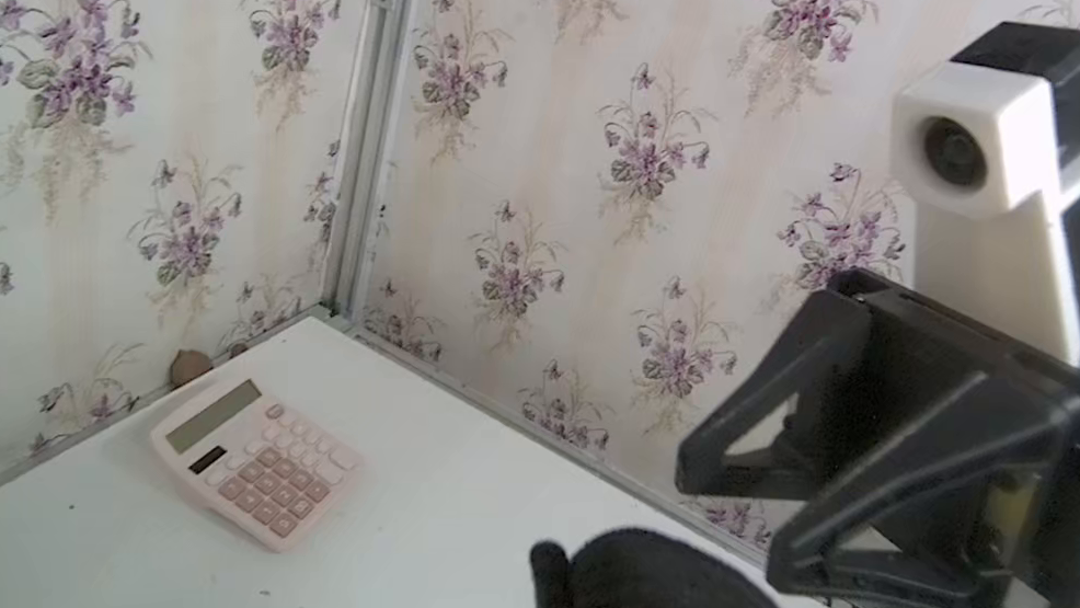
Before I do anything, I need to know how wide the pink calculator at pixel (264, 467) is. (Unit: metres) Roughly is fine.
0.11
